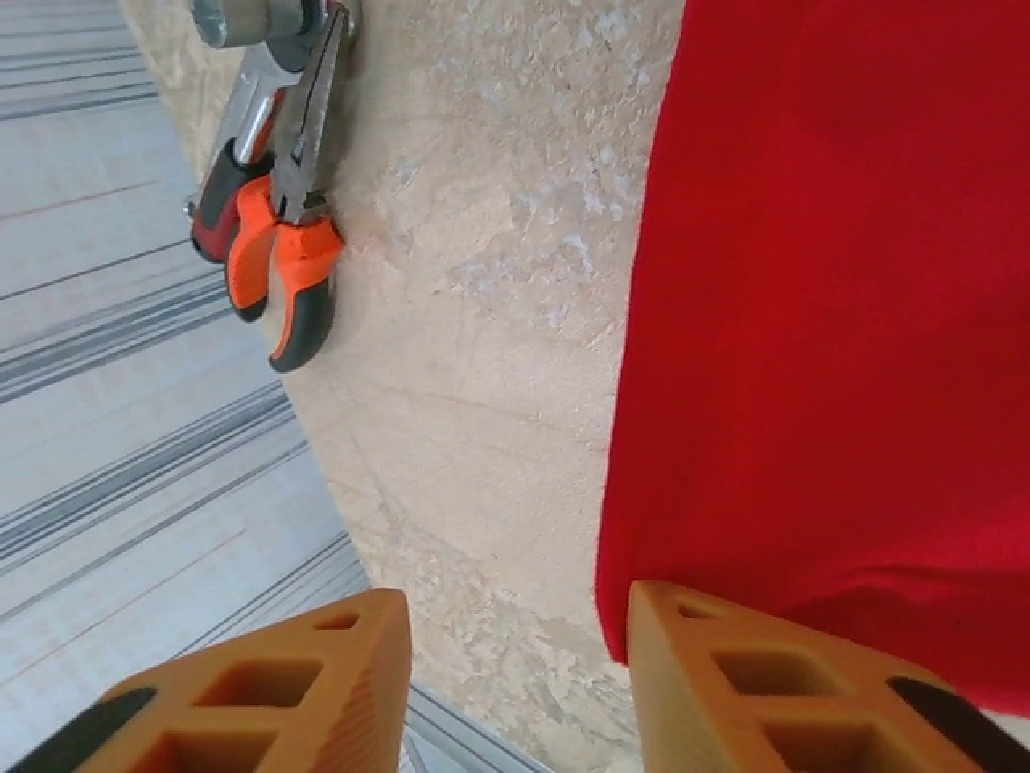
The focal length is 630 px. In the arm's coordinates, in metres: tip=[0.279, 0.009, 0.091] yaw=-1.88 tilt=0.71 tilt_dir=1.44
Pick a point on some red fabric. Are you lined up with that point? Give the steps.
Red fabric: pixel (821, 442)
Spot straight below the gripper: (734, 391)
Offset right in the image ≈ 0.024 m
Offset up in the image ≈ 0.010 m, ignoring height (the point only appears below the landing spot because of the viewpoint)
Image right, in the arm's axes = (cos(yaw), sin(yaw)) = (cos(-1.88), sin(-1.88)) = (-0.304, -0.953)
Image up, in the arm's axes = (-sin(yaw), cos(yaw)) = (0.953, -0.304)
Move = offset right * image right + offset up * image up = 0.024 * (-0.304, -0.953) + 0.010 * (0.953, -0.304) = (0.002, -0.026) m
Goal = tip + move = (0.279, 0.009) + (0.002, -0.026) = (0.281, -0.017) m
Length of the move = sqrt(0.002^2 + (-0.026)^2) = 0.026 m
Lined up (within 0.02 m)? 0.026 >= 0.02, so no
